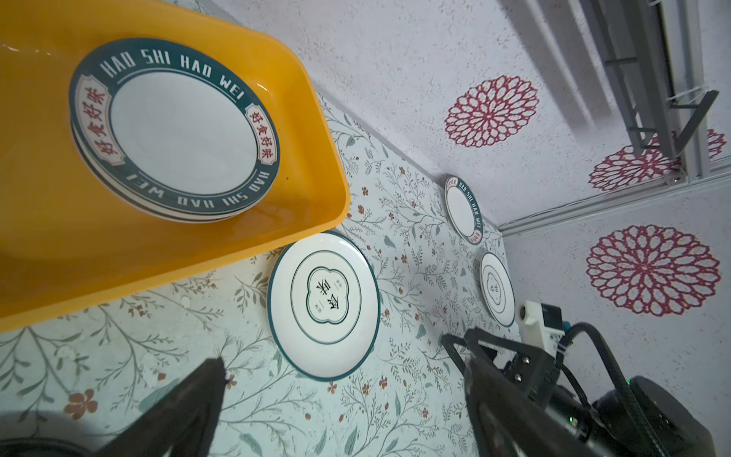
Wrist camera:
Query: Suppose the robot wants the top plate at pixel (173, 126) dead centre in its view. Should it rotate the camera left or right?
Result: left
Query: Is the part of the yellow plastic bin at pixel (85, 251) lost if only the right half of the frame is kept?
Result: yes
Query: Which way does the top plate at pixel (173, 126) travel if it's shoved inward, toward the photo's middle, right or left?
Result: right
